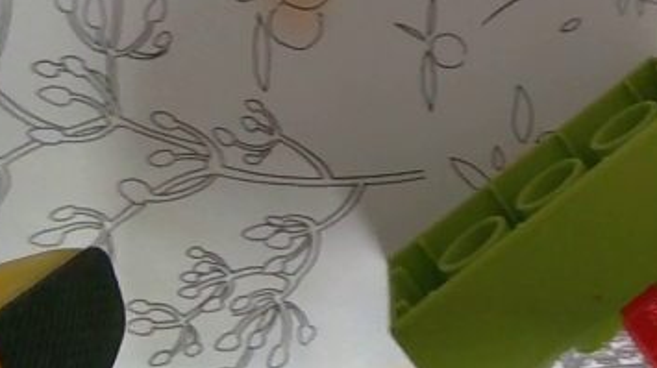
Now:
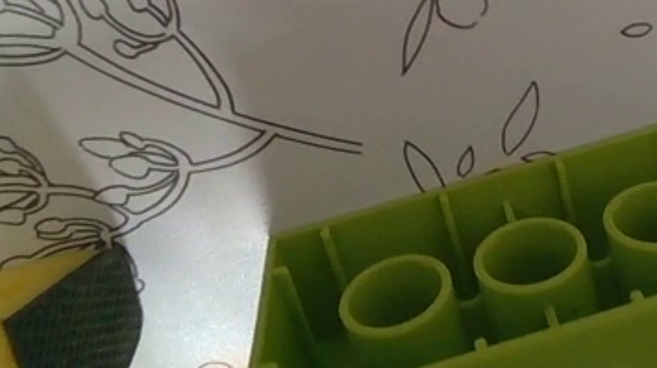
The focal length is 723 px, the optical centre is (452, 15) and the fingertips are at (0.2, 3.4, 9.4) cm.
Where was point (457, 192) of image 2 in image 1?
[498, 178]
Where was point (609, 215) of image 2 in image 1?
[594, 141]
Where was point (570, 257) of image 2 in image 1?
[573, 170]
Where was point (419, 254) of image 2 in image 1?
[482, 220]
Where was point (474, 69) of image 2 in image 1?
[475, 91]
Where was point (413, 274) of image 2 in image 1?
[481, 231]
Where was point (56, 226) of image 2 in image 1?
[243, 302]
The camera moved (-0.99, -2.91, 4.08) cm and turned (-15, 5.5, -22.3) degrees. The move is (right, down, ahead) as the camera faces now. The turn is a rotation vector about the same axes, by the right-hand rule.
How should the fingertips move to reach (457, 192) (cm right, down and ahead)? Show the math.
Same point in image 1: (498, 178)
Lens distortion: small
Without the rotation = (498, 178) rotated by (15, -5.5, 22.3) degrees = (402, -18)
Disparity in y = -18 − 192 = -210 px
Pixels from centre = -18 − 15 = -33 px
Depth = (focal length × move down − pixels from centre × move ahead) / disparity = (723 × (-2.91) − (-33) × 4.08) / (-210) = (-2103.93 − (-134.64)) / (-210) = -1969.29 / (-210) = 9.4 cm
Right of the camera = (x − centre x) × depth / focal length = (457 − 452) × 9.4 / 723 = 0.1 cm
Down from the camera = (y − centre y) × depth / focal length = (192 − 15) × 9.4 / 723 = 2.3 cm
Offset = (right, down, depth) − fingertips = (0.1, 2.3, 9.4) − (0.2, 3.4, 9.4) = (-0.1, -1.1, 0.0) cm
Between the fingers? maybe
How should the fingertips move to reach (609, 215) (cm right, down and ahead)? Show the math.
Same point in image 1: (594, 141)
Lens distortion: small
Without the rotation = (594, 141) rotated by (15, -5.5, 22.3) degrees = (502, -16)
Disparity in y = -16 − 215 = -231 px
Pixels from centre = -16 − 15 = -31 px
Depth = (focal length × move down − pixels from centre × move ahead) / disparity = (723 × (-2.91) − (-31) × 4.08) / (-231) = (-2103.93 − (-126.48)) / (-231) = -1977.45 / (-231) = 8.6 cm
Right of the camera = (x − centre x) × depth / focal length = (609 − 452) × 8.6 / 723 = 1.9 cm
Down from the camera = (y − centre y) × depth / focal length = (215 − 15) × 8.6 / 723 = 2.4 cm
Offset = (right, down, depth) − fingertips = (1.9, 2.4, 8.6) − (0.2, 3.4, 9.4) = (1.7, -1.0, -0.8) cm
Between the fingers? maybe
